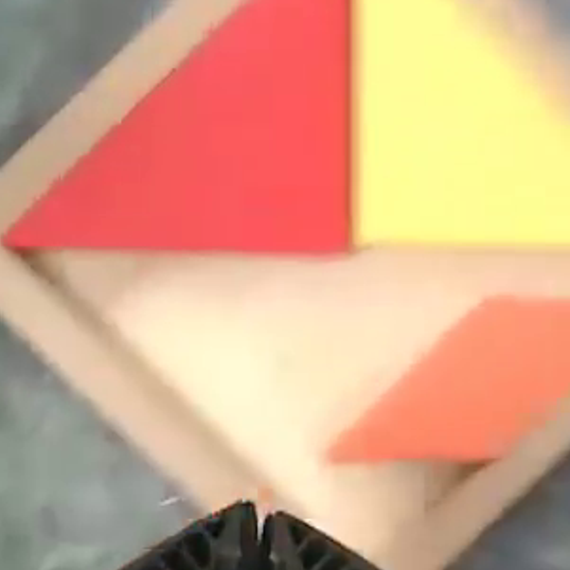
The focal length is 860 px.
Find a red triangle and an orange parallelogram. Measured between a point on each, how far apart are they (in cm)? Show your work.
Red triangle: at (216, 142), depth: about 17.4 cm
Orange parallelogram: at (493, 379), depth: about 18.5 cm
Gap across the image: about 7.5 cm
Depth gap = 18.5 - 17.4 = 1.1 cm
Distance = sqrt(gap across the image^2 + depth gap^2) = sqrt(7.5^2 + 1.1^2) = 7.6 cm
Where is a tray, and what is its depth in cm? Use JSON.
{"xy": [106, 358], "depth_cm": 17.8}
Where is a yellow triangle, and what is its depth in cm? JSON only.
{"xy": [472, 133], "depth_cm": 17.8}
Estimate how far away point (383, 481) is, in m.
0.188
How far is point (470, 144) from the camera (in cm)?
17.8
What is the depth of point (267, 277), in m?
0.182
